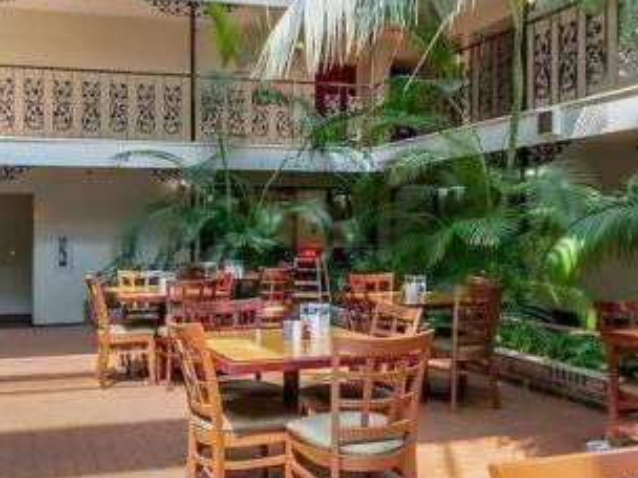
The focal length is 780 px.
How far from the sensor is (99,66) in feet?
44.1

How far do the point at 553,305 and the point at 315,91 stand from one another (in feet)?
21.3

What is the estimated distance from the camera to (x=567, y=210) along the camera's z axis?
730 centimetres

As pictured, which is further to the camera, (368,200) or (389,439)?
(368,200)

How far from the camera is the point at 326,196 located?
1442 centimetres

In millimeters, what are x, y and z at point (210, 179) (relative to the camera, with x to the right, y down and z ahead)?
(-1575, -859, 11043)

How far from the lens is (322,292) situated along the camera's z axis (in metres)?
11.1

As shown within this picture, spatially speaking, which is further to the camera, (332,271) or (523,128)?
(332,271)

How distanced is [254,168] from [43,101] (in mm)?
3629

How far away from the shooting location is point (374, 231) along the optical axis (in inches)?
485

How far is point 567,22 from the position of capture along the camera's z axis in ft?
31.0

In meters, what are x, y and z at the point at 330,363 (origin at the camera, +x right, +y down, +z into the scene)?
(0.04, 0.59, 3.70)

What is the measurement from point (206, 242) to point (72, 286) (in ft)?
9.64

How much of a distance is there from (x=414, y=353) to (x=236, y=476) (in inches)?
68.1

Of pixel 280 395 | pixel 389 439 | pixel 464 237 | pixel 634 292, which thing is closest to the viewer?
pixel 389 439

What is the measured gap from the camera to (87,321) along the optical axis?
12.7 m

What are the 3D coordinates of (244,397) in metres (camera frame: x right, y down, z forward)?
(-0.45, 0.93, 4.52)

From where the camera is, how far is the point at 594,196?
23.8 ft

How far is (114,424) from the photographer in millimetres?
5982

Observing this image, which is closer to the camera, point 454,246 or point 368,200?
point 454,246

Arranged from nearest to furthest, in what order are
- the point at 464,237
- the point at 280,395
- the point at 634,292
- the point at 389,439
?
the point at 389,439 < the point at 280,395 < the point at 464,237 < the point at 634,292

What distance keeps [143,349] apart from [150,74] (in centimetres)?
564

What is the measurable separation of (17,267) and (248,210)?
569cm
